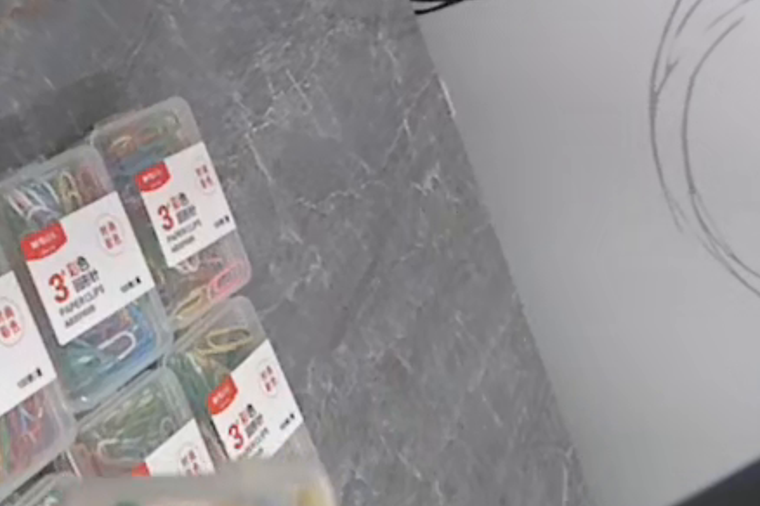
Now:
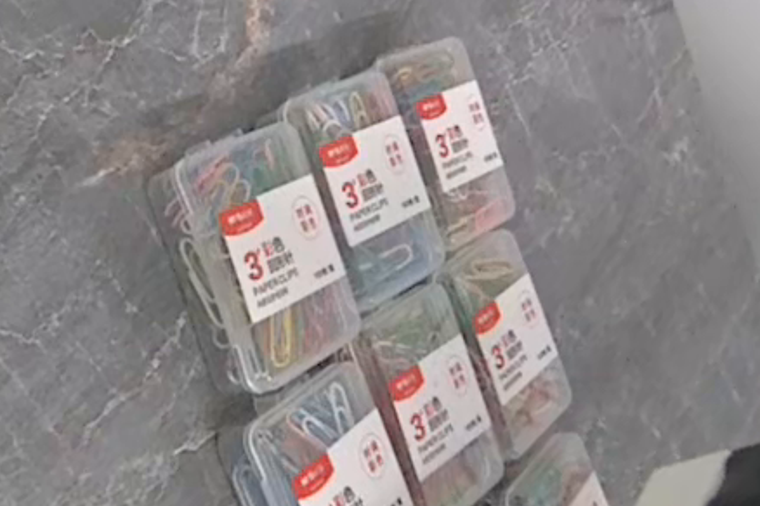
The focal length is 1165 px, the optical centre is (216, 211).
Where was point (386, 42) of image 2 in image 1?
[105, 106]
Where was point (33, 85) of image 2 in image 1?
out of view
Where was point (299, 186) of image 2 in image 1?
out of view
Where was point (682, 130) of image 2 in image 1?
[434, 158]
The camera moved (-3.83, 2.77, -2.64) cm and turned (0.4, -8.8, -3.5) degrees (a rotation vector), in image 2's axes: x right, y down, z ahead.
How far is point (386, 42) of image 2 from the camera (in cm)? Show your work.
Match in image 1: (105, 106)
Lens distortion: small, but non-square pixels can throw off triangulation
Depth by eye ~ 45.7 cm
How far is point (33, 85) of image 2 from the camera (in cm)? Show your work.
Match in image 1: out of view, so can't triangulate
Depth by eye ~ 33.5 cm
